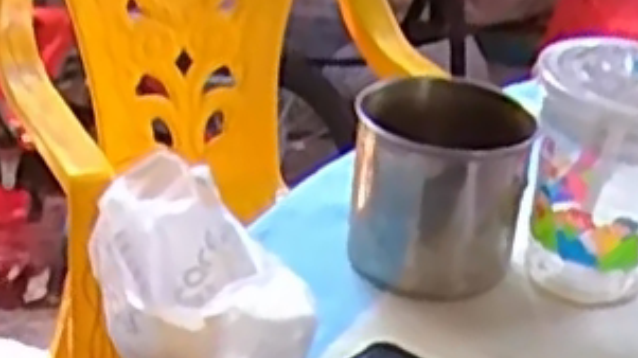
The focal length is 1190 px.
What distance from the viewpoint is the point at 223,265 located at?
553 millimetres

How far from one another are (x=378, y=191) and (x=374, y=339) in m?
0.09

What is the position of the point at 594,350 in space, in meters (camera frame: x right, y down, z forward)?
(0.138, 0.086, 0.589)

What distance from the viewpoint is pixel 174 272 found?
21.50 inches

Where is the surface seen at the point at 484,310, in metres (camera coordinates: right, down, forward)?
(0.086, 0.068, 0.612)

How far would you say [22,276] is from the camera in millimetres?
1905

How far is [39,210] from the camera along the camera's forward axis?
74.82 inches

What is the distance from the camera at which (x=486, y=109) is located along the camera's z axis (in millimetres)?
662

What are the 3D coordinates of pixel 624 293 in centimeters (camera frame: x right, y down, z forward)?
(16.2, 6.1, 62.8)

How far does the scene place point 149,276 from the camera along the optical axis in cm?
54.3

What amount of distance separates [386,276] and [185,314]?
159 mm

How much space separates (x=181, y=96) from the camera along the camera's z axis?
4.973ft

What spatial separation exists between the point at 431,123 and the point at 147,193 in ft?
0.57

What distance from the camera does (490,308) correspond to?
2.010ft

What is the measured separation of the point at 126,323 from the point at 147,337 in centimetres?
2.2

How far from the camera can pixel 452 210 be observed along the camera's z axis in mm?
608
